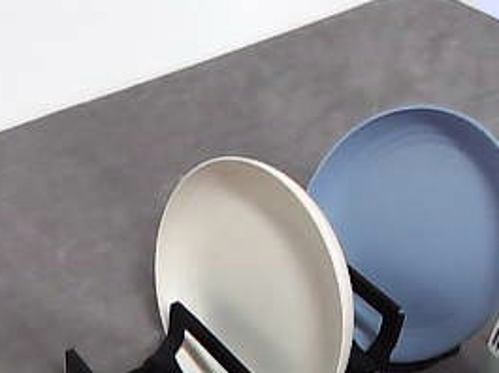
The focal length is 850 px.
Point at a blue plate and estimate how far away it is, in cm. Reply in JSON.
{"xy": [420, 189], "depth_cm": 67.0}
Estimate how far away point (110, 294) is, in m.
0.763
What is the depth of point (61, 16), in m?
0.921
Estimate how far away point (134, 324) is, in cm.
73.7
